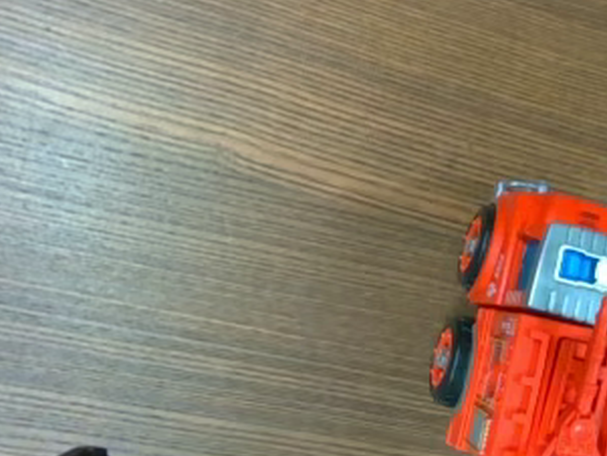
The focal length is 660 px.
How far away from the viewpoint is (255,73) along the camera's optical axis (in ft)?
0.867

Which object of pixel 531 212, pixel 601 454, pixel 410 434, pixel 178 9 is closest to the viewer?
pixel 601 454

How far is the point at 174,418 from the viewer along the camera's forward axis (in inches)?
9.81

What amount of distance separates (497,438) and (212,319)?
0.117 metres

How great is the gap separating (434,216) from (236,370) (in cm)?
9.5

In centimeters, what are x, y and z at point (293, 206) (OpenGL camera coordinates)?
(-0.3, 0.8, -25.7)

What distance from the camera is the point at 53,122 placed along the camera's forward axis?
264 millimetres

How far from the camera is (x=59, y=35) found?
26.8 centimetres

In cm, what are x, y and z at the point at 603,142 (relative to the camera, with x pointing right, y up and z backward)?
(12.5, 3.6, -25.7)

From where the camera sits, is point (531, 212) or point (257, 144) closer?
point (531, 212)

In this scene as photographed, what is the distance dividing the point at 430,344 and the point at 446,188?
0.202 feet

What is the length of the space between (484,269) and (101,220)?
0.463 ft

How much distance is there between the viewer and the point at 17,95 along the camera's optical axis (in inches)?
10.45

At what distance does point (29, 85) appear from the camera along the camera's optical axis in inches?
10.46

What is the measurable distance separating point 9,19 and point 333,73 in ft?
0.395

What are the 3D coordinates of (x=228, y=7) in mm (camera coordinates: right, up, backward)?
(-28, 86, -268)

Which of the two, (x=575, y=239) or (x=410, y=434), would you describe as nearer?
(x=575, y=239)

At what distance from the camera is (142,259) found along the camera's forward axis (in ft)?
0.841

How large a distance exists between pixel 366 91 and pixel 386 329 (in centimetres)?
9.4

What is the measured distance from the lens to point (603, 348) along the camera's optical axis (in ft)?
0.554

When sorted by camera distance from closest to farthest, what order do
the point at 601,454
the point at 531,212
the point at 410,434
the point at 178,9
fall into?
the point at 601,454
the point at 531,212
the point at 410,434
the point at 178,9

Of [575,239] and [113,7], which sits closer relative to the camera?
[575,239]

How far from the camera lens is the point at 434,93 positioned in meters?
0.261
